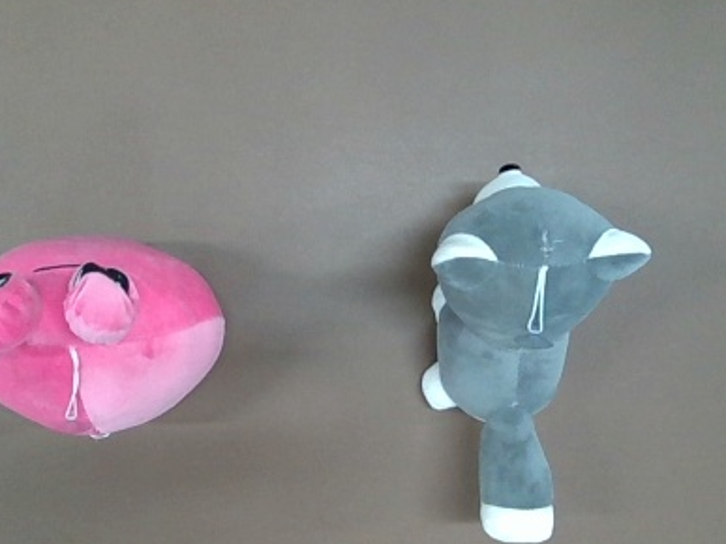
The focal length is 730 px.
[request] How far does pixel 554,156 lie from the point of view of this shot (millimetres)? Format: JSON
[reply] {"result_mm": 624}
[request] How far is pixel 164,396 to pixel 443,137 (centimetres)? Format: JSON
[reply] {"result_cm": 31.0}
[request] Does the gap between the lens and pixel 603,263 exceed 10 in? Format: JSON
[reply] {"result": true}
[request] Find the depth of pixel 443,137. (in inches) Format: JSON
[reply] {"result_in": 24.4}
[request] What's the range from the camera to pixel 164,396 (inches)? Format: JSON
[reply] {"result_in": 20.1}
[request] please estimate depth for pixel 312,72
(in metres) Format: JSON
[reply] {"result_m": 0.611}
